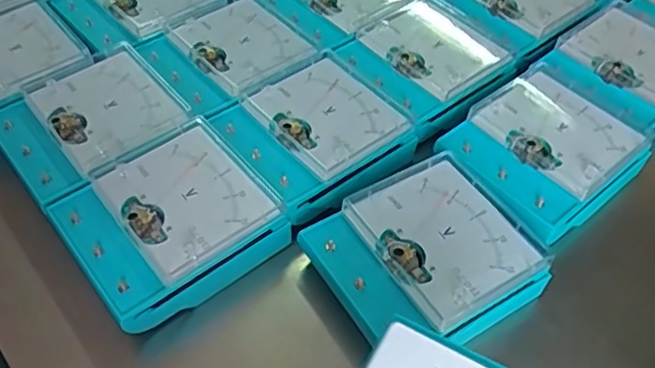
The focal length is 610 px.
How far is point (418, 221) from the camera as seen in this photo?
0.370m

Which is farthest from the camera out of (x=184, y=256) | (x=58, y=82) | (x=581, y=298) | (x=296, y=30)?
(x=296, y=30)

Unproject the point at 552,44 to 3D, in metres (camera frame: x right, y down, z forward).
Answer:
(0.177, -0.110, 0.484)

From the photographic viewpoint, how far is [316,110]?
16.95 inches

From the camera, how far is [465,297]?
33.5cm

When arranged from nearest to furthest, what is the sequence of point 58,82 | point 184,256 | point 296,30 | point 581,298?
point 184,256 < point 581,298 < point 58,82 < point 296,30

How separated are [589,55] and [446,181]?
0.181 m

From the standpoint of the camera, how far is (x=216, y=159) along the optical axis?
398 millimetres

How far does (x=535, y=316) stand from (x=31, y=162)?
0.336 m

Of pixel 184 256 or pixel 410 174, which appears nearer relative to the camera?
pixel 184 256

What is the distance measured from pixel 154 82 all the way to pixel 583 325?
331 millimetres

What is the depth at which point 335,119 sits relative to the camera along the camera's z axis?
1.399 ft

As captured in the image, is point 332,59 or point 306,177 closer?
point 306,177

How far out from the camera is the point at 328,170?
390 mm

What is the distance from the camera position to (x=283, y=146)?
416mm

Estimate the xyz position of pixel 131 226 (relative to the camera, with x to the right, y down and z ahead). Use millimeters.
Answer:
(-116, 25, 364)

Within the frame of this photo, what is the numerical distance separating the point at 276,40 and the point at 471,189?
197mm

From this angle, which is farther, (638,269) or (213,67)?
(213,67)

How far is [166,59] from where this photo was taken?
46.5 centimetres

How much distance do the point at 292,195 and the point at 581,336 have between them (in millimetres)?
193

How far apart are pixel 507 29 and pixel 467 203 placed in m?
0.190

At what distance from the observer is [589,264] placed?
40.1cm

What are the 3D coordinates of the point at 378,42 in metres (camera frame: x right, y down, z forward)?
(0.040, -0.111, 0.483)
